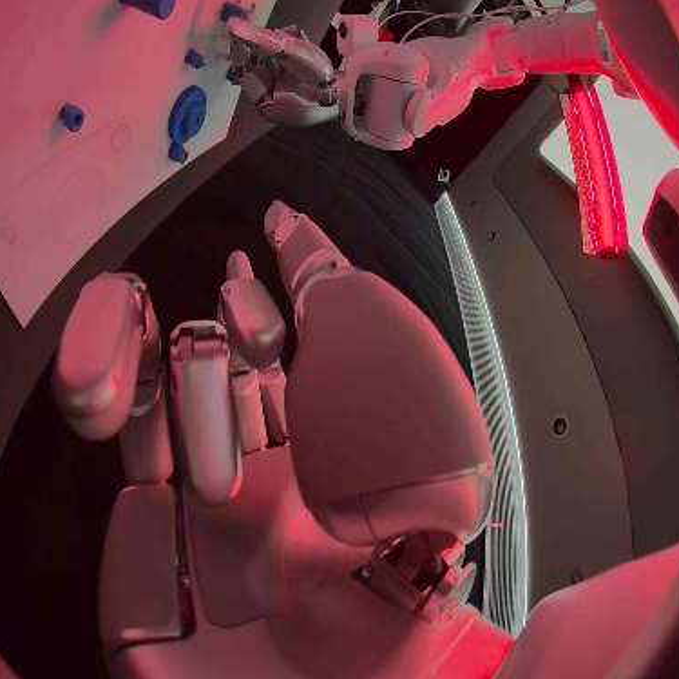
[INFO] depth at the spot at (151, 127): 15.8 centimeters
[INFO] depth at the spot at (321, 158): 138.8 centimeters
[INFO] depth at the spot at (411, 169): 248.1 centimeters
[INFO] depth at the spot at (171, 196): 28.5 centimeters
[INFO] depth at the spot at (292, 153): 116.9 centimeters
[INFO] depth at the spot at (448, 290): 179.8 centimeters
